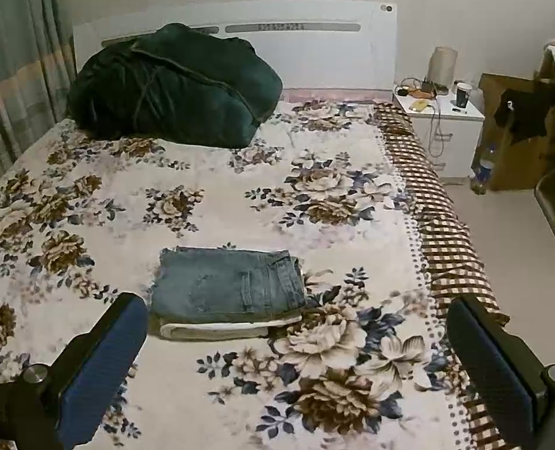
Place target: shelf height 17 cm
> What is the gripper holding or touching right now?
The gripper doesn't appear to be holding anything.
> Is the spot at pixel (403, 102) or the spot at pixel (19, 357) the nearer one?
spot at pixel (19, 357)
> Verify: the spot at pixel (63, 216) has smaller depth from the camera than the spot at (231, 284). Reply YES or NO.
NO
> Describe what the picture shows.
A bed with a floral cover has folded denim and a dark green bundle on it, with a small white bedside table to the right and two dark gripper fingers in the foreground.
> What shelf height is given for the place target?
The shelf height given is 17 cm.
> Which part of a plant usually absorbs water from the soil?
The roots
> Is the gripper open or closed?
The gripper is open.
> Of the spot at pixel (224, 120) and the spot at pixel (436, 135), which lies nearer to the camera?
spot at pixel (224, 120)
